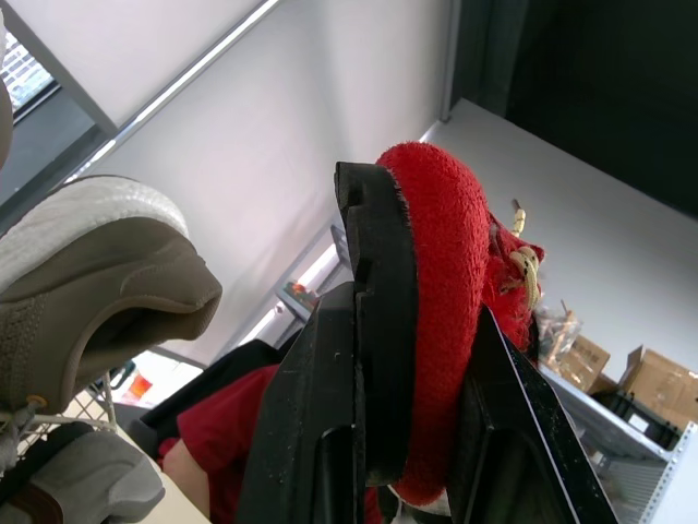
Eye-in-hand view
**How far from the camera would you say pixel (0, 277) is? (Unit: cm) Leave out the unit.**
19

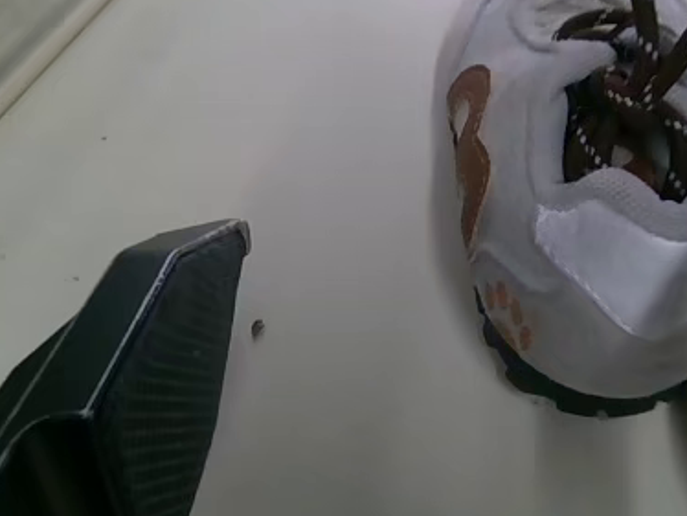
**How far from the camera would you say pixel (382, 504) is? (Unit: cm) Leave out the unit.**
15

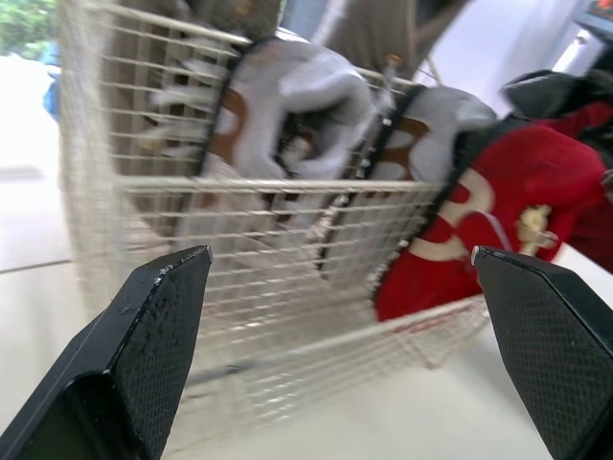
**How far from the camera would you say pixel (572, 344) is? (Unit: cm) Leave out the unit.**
6

